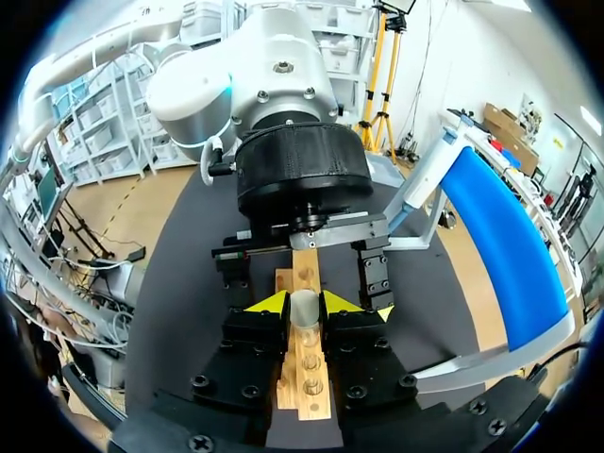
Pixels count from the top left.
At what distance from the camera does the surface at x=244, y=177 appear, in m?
0.079 meters

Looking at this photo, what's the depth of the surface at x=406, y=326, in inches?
11.0 inches

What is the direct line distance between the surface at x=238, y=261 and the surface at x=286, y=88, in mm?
131 millimeters

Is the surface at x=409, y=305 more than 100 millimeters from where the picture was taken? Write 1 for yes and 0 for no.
1

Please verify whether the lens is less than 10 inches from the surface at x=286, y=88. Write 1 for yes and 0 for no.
1

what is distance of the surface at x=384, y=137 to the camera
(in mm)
2189 millimeters

